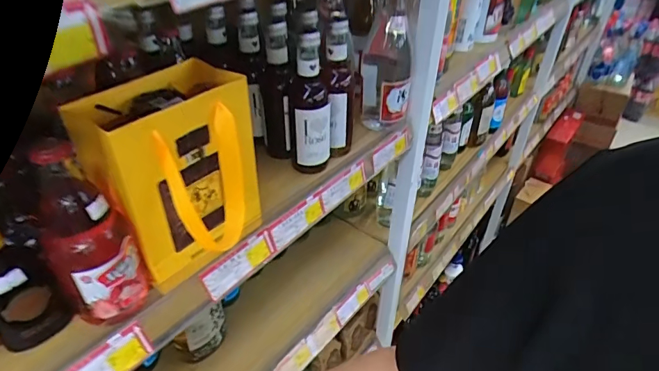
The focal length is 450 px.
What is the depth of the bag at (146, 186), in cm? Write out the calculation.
Opposite edges: (112, 87), (189, 277)
True size ~ 19.9 cm
Apparent size = sqrt((189 - 112)**2 + (277 - 87)**2) = 205 px
Distance from the camera = focal length * true size / apparent size = 450 * 19.9 / 205 = 43.7 cm
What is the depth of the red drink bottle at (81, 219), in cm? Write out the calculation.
Opposite edges: (37, 141), (126, 317)
True size ~ 16.7 cm
Apparent size = sqrt((126 - 37)**2 + (317 - 141)**2) = 197 px
Distance from the camera = focal length * true size / apparent size = 450 * 16.7 / 197 = 38.1 cm
